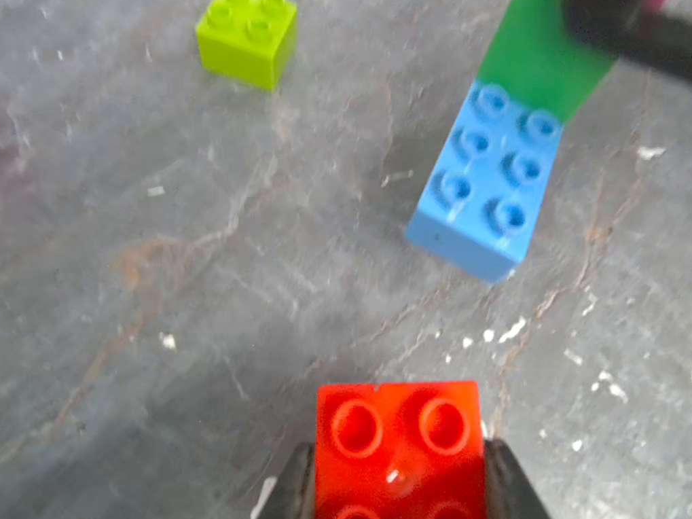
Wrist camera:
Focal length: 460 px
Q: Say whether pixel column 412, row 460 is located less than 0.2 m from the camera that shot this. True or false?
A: true
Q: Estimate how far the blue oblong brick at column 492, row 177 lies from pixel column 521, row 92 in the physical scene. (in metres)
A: Just about 0.029 m.
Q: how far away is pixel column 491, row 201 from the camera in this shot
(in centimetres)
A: Estimated at 12.2 cm.
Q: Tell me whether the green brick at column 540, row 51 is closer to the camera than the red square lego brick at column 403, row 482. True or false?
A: false
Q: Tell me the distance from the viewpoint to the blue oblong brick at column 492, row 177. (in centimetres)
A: 12.4 cm or so.
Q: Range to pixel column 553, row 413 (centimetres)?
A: The camera is 15.9 cm from pixel column 553, row 413.
